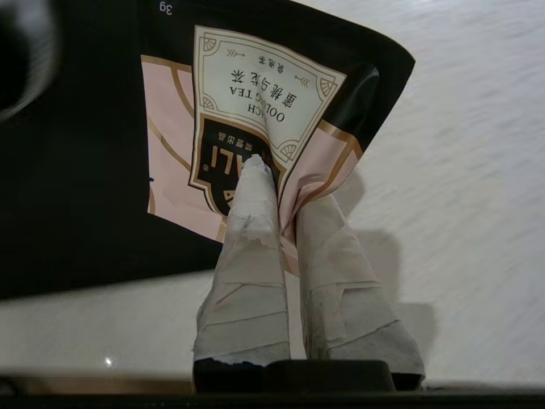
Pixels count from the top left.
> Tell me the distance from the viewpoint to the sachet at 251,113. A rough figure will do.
The camera is 4 inches from the sachet at 251,113.
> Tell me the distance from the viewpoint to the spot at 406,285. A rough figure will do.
The camera is 8 inches from the spot at 406,285.
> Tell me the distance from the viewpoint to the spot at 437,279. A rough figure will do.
The camera is 7 inches from the spot at 437,279.
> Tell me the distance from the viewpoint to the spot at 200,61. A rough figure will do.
The camera is 4 inches from the spot at 200,61.
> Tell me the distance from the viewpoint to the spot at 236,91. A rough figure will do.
The camera is 4 inches from the spot at 236,91.
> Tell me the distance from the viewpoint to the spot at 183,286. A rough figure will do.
The camera is 10 inches from the spot at 183,286.
